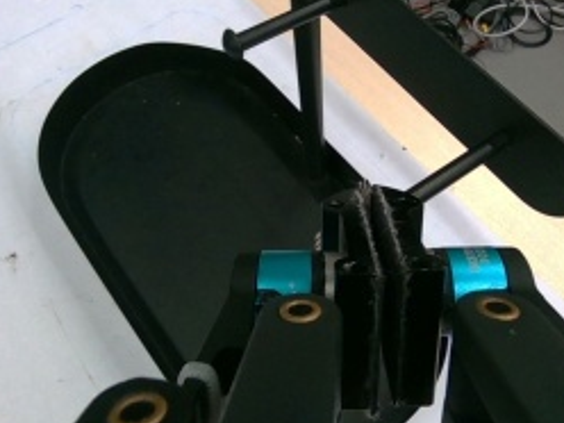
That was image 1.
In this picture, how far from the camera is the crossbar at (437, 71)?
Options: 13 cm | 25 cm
13 cm
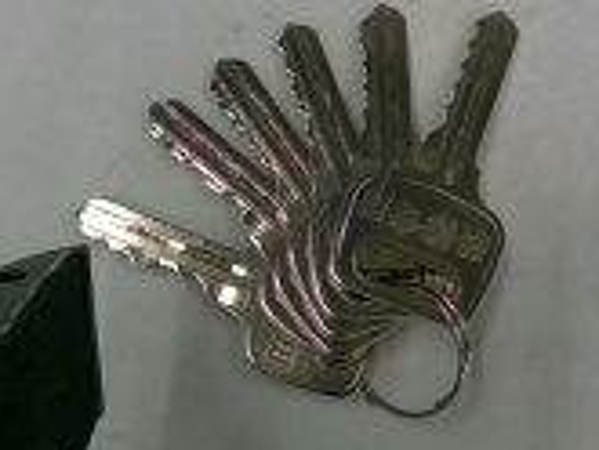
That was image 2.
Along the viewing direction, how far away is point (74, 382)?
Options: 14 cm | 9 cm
9 cm
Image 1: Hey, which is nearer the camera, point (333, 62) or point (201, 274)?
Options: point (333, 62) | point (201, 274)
point (201, 274)
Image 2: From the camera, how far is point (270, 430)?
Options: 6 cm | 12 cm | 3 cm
12 cm
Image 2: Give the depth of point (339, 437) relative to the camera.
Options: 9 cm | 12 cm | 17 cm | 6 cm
12 cm
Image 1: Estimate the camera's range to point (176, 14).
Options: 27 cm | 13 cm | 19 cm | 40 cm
40 cm
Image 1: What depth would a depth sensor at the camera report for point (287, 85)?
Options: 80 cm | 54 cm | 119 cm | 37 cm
37 cm
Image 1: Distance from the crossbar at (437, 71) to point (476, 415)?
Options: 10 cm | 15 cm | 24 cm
10 cm
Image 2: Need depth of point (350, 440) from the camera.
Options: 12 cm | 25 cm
12 cm
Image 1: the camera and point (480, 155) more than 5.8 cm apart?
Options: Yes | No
Yes
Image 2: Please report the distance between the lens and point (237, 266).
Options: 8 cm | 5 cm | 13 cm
13 cm
